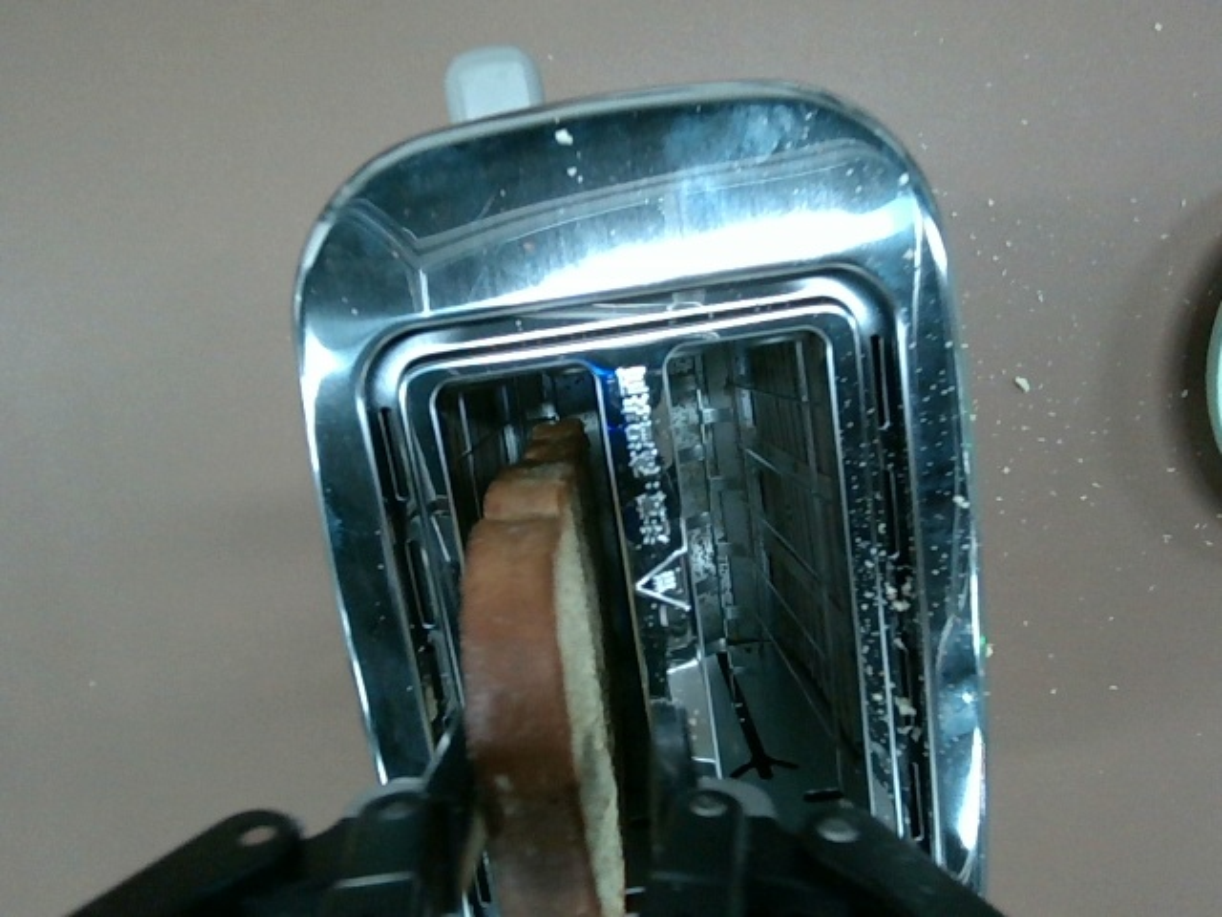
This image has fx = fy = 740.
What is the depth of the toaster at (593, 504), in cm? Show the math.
Physical span ≈ 14.8 cm
Edge pixels: (324, 526), (970, 475)
Span in pixels = √((970 − 324)² + (526 − 475)²) = 648 px
Depth = focal length × physical span ÷ span in pixels = 740 × 14.8 ÷ 648 = 16.9 cm
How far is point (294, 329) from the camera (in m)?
0.160
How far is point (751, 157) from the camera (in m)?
0.156
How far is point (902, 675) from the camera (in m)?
0.177
